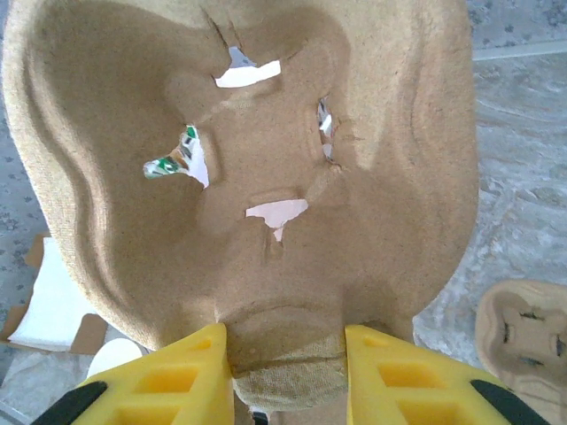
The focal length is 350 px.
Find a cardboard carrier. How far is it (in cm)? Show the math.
Pixel: (109, 79)
Endpoints: (42, 205), (475, 205)
Size in the image = 475 - 42 = 433 px
Physical size ≈ 10.3 cm
Depth = focal length * physical size / size in the image = 350 * 10.3 / 433 = 8.3 cm
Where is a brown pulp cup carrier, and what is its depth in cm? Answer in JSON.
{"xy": [523, 313], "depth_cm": 36.9}
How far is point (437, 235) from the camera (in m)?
0.083
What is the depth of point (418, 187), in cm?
8.2
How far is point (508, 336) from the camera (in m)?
0.367
